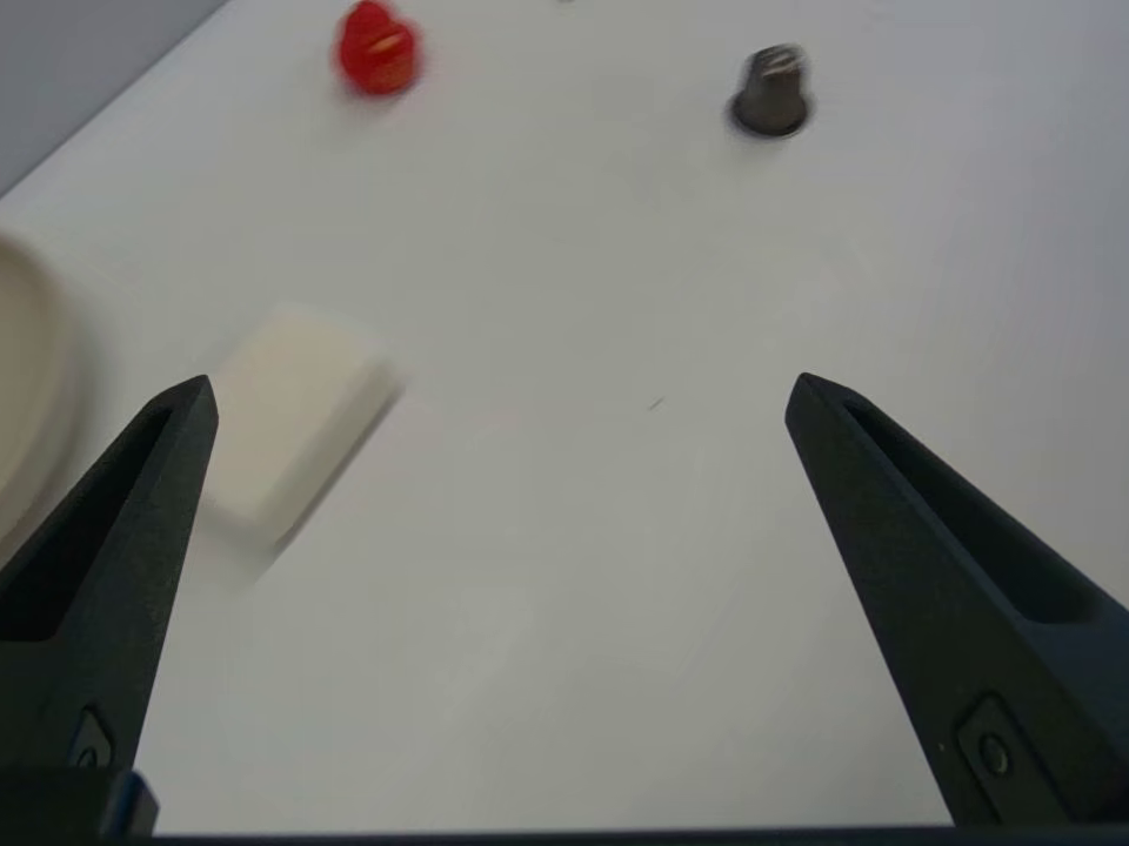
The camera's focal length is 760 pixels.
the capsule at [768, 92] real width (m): 0.030
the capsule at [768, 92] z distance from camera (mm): 319
